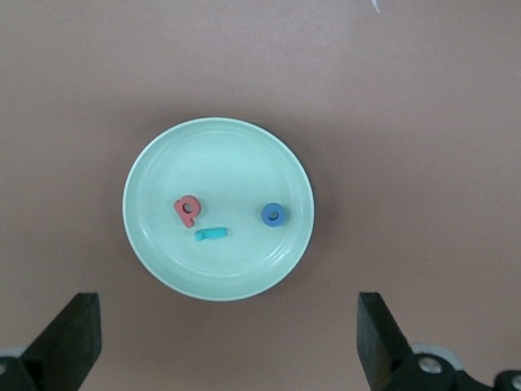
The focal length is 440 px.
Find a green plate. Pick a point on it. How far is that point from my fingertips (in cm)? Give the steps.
Where the fingertips would meet: pixel (230, 301), depth ~ 16.4 cm
Green plate: pixel (227, 162), depth ~ 46.2 cm
Forward = object depth - fingertip depth = 46.2 - 16.4 = 29.8 cm
Right of the fingertips ~ -2.1 cm
Down from the fingertips ~ -3.5 cm
Distance = sqrt(forward**2 + right**2 + down**2) = sqrt(29.8**2 + (-2.1)**2 + (-3.5)**2) = 30.1 cm
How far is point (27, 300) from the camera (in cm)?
50.2
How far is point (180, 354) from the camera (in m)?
0.51
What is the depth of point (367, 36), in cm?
44.3
